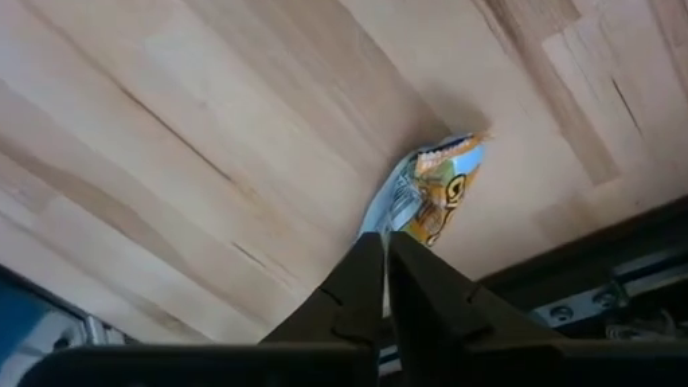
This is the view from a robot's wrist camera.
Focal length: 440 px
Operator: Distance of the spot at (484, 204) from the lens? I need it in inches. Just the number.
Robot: 7.7
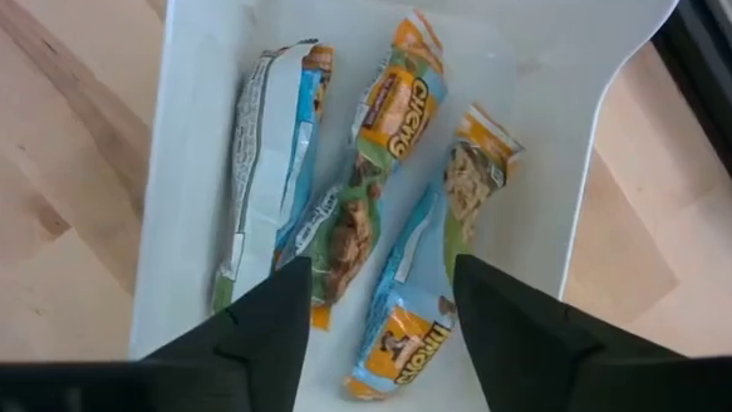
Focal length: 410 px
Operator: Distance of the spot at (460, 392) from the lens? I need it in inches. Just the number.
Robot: 7.9
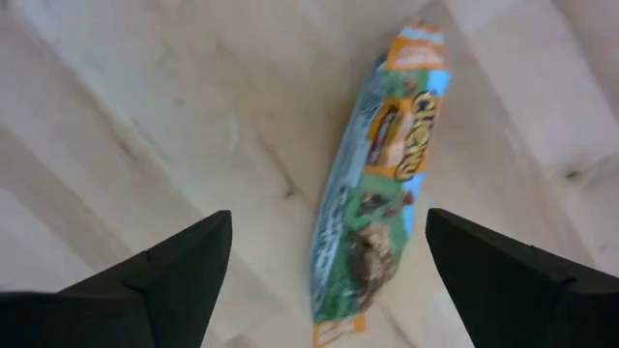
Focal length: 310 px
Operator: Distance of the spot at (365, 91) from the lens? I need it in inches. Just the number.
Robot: 4.4
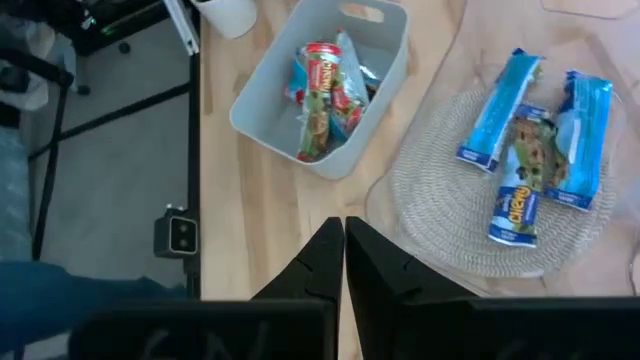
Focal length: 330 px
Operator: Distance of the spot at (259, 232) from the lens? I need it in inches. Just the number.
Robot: 15.7
